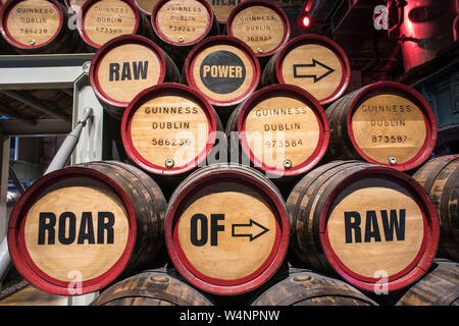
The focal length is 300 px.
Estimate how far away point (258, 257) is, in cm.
135.4
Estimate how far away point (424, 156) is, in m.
1.779
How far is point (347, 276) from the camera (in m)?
1.346
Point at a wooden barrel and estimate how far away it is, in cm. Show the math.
Pixel: (86, 226)
Endpoints: (12, 257), (163, 198)
Apparent size = sqrt((163 - 12)^2 + (257 - 198)^2) = 162 px
Physical size ≈ 74.0 cm
Distance from the camera = focal length * physical size / apparent size = 300 * 74.0 / 162 = 137.0 cm
